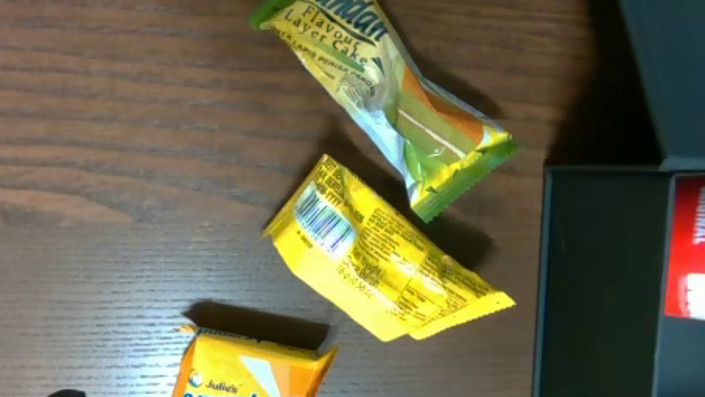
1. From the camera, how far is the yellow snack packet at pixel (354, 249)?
Its depth is about 21.9 centimeters.
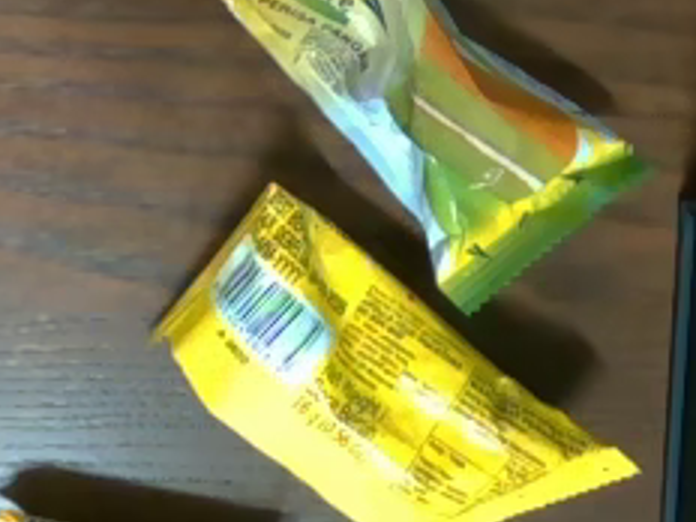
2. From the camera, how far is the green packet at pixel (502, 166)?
Its depth is about 21.3 centimeters.
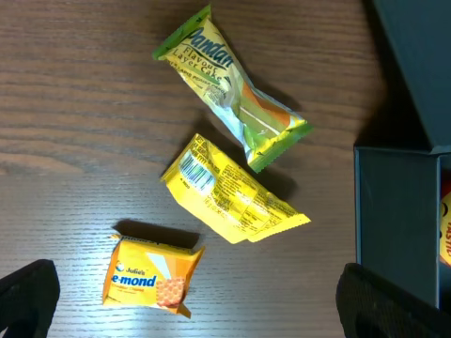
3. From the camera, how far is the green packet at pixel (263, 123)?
Its depth is about 21.6 centimeters.
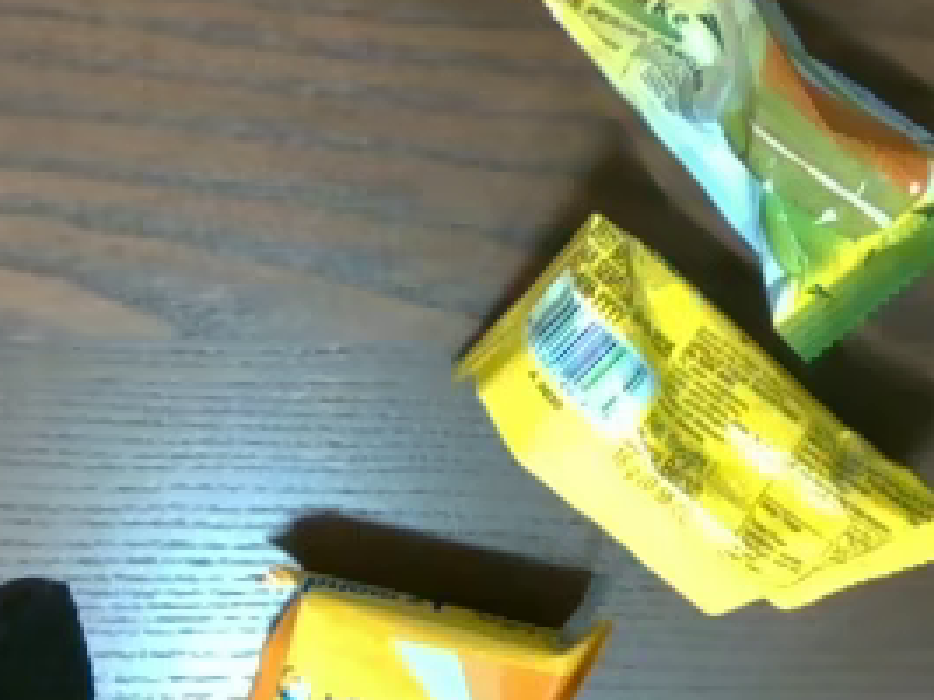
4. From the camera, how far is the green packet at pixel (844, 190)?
Its depth is about 22.8 centimeters.
